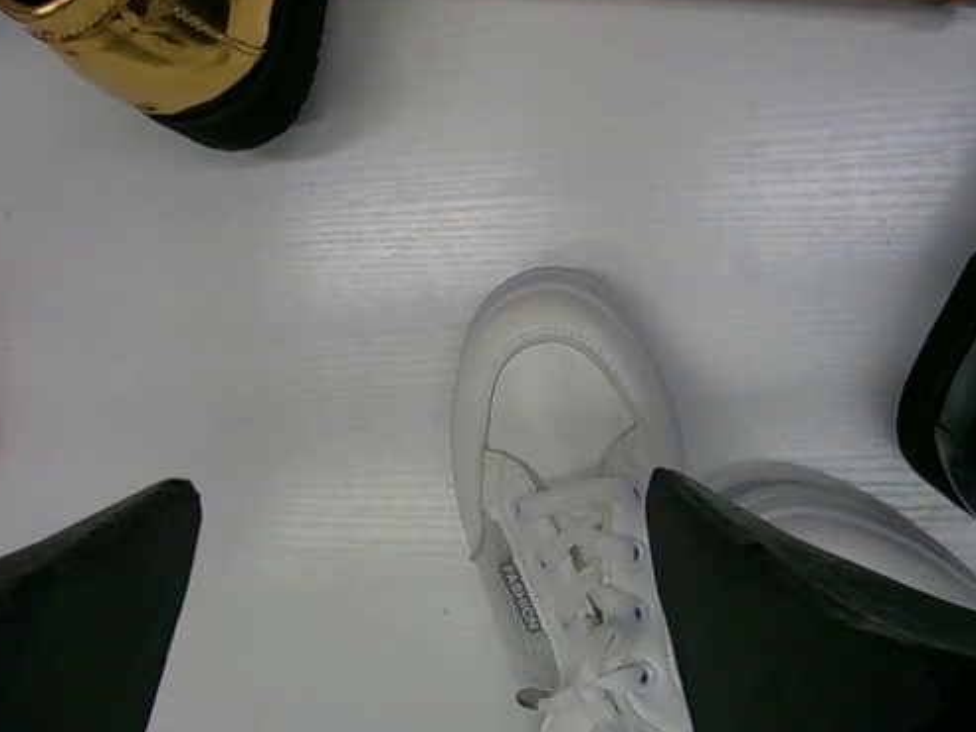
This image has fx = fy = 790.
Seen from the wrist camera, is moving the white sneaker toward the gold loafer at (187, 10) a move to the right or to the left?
Left

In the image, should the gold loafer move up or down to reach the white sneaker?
Down

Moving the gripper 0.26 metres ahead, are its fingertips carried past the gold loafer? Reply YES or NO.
YES

